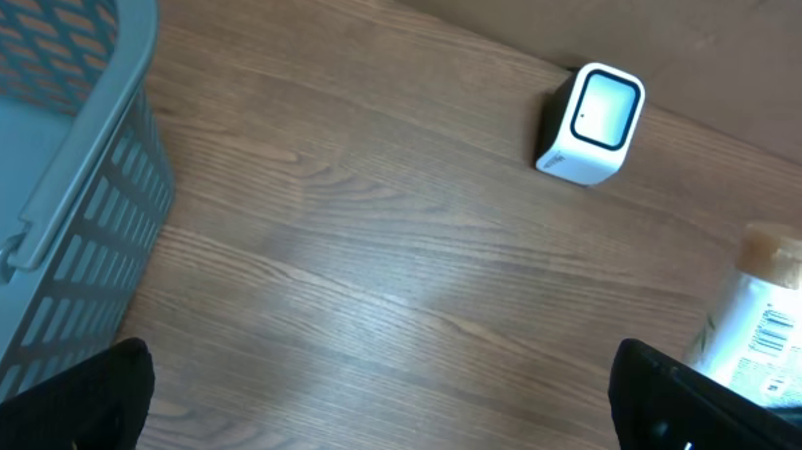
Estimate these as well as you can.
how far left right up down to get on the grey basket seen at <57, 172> 14.2 centimeters to the left; 0.2 centimeters up.
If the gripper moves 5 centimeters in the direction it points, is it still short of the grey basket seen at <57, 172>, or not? Yes.
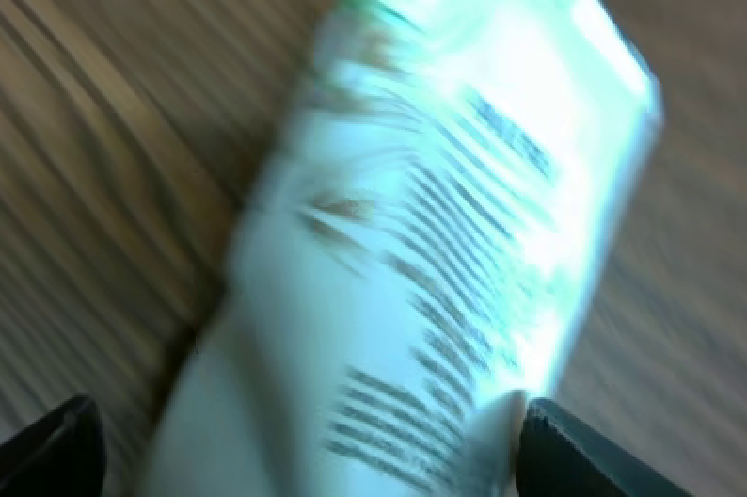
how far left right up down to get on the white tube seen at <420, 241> 1.7 centimeters to the right; 2.7 centimeters up.
